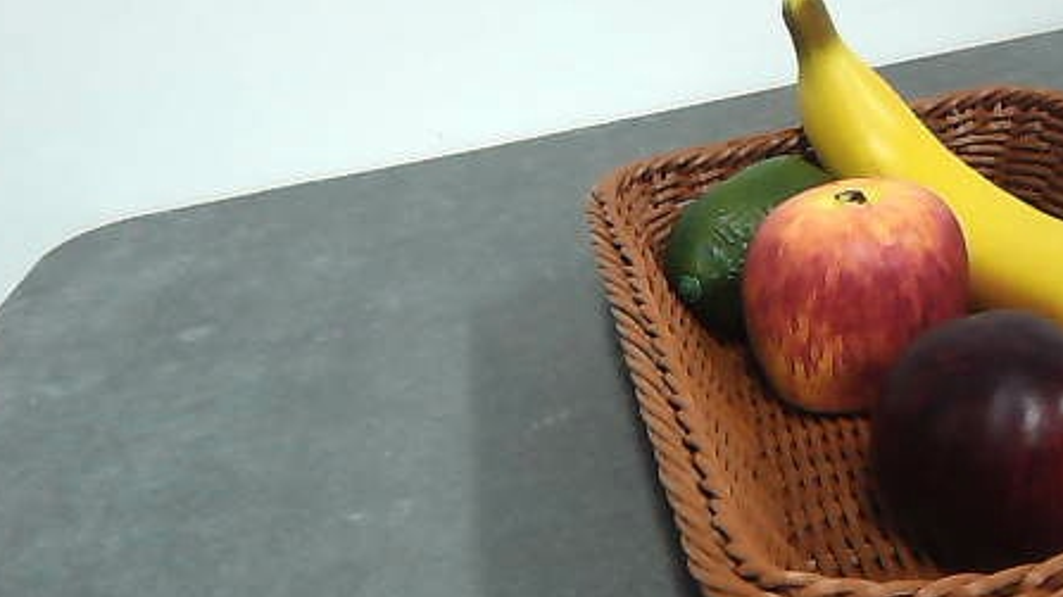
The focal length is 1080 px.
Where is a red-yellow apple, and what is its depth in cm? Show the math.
Pixel: (857, 267)
Edges: (854, 179), (854, 410)
Size in the image = 410 - 179 = 231 px
Physical size ≈ 7.1 cm
Depth = focal length * physical size / size in the image = 1080 * 7.1 / 231 = 33.2 cm
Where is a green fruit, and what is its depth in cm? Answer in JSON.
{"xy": [714, 227], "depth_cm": 38.3}
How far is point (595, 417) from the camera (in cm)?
39.9
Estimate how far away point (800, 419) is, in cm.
35.6
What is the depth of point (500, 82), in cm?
69.0
